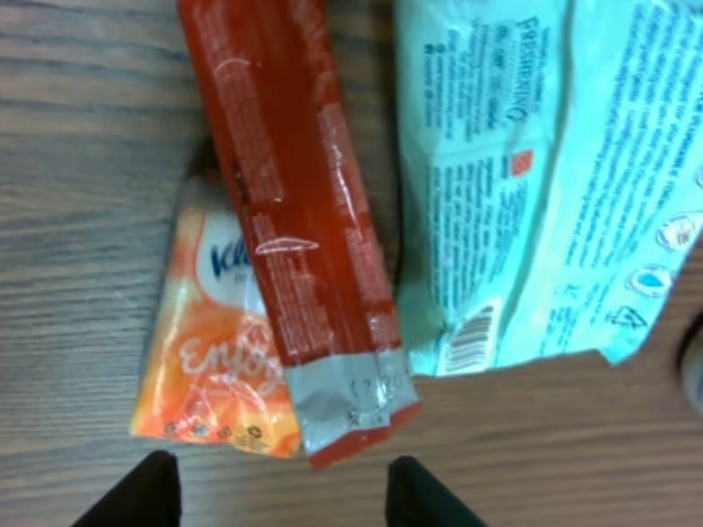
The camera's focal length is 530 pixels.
How much reach is still needed along the approach axis to get level with the red stick packet at (257,38)? (in m) Round it.
0.04 m
Horizontal and vertical move so the jaws point at the red stick packet at (257,38)? (in m) Round it.
Left: 0.01 m, then up: 0.07 m
Sideways move to line up with the white barcode label at (467,348), please. (in m) Round it.
Right: 0.05 m
